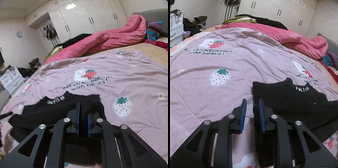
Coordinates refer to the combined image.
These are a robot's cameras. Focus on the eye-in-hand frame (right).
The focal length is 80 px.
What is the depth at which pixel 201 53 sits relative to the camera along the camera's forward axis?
27.9 cm

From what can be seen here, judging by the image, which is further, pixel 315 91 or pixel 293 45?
pixel 293 45

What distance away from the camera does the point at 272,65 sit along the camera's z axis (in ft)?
1.152

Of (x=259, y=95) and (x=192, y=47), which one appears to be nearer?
(x=259, y=95)

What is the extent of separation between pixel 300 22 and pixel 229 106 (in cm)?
305.0

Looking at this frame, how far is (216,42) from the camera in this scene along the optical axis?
377mm

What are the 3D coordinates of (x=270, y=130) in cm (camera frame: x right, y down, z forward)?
(1.6, 4.3, 6.3)

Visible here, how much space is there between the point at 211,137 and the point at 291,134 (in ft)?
0.250

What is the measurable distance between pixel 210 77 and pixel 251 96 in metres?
0.132

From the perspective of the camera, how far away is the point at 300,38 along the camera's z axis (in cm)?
77.5

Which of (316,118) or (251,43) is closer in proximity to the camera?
(316,118)

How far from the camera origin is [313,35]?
1678mm

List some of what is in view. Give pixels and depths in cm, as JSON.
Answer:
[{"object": "black garment", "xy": [285, 95], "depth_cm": 22.8}, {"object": "pink strawberry bedspread", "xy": [201, 80], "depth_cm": 19.5}]

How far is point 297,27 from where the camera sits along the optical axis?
73.67 inches

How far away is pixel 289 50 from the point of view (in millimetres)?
663

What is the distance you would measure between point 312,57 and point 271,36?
0.744 meters

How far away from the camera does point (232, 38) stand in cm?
43.3

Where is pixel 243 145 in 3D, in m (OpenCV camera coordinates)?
(-0.019, 0.119, 0.120)
